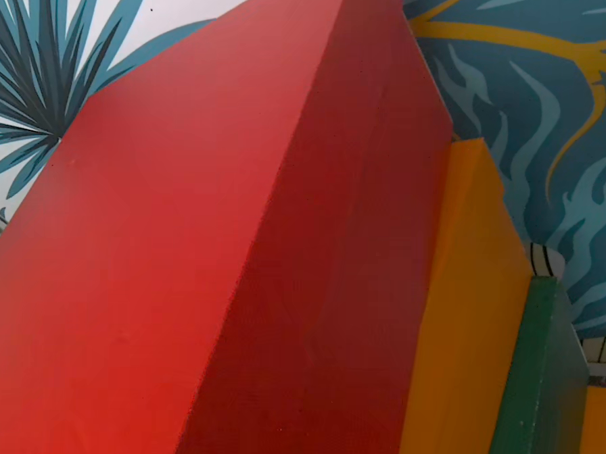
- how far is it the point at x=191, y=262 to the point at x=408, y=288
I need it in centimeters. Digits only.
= 11.7
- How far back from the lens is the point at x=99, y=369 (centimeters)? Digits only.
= 13.5
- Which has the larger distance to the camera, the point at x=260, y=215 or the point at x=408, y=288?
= point at x=408, y=288
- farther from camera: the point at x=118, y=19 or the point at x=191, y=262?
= point at x=118, y=19
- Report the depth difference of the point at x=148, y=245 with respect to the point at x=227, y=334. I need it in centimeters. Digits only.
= 4.3
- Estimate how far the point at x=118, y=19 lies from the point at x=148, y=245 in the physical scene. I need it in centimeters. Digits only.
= 28.4
